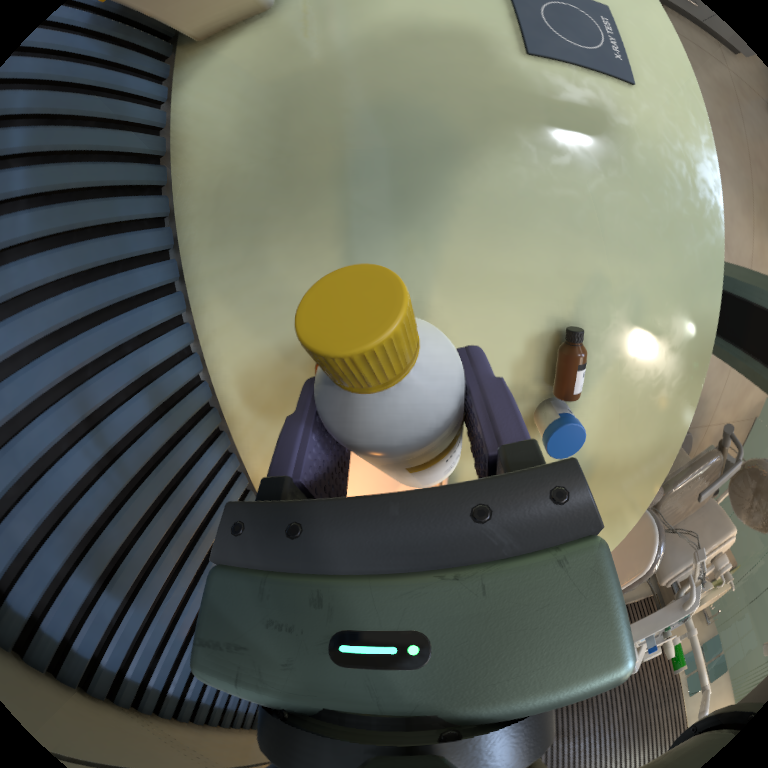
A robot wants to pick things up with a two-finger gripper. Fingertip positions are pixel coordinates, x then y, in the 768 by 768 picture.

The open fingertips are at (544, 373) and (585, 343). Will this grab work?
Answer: Yes

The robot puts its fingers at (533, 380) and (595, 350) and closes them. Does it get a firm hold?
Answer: Yes

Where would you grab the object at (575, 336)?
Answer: [[534, 362], [595, 361]]

